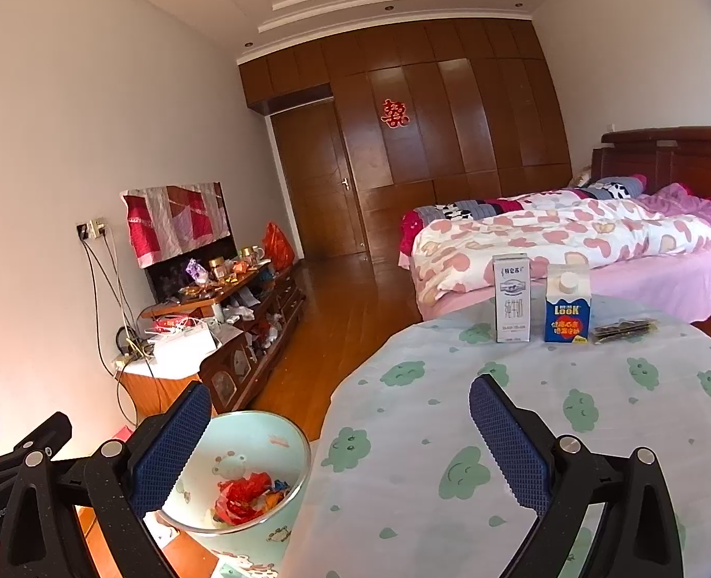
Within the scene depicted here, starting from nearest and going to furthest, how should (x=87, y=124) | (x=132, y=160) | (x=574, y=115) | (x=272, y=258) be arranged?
(x=87, y=124), (x=132, y=160), (x=272, y=258), (x=574, y=115)

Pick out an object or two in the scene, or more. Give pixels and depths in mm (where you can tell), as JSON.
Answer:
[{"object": "table", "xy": [419, 421], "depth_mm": 336}, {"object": "white milk carton", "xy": [512, 298], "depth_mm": 426}, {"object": "bed", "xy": [574, 241], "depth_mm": 977}, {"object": "blue carton", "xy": [568, 309], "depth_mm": 389}, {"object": "dark flat packet", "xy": [623, 329]}]

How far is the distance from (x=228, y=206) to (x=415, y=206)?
1.994 meters

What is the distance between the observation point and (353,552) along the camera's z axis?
0.628 feet

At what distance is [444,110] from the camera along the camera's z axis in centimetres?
303.9

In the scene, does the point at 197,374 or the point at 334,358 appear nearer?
the point at 197,374

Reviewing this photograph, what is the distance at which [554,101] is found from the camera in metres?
2.851

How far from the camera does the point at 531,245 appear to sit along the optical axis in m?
1.011

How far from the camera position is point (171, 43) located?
1643 millimetres

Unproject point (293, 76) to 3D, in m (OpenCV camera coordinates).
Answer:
(-0.669, -2.436, 3.037)

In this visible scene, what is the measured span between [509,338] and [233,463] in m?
0.477

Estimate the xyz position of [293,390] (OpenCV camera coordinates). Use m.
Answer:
(-0.301, 0.502, 1.508)

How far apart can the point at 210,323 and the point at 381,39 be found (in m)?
3.494

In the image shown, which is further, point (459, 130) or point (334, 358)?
point (459, 130)

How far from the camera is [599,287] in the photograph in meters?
0.868

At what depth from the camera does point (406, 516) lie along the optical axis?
0.721 feet

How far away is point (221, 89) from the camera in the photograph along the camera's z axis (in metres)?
2.519

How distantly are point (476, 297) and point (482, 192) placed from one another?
9.078 feet
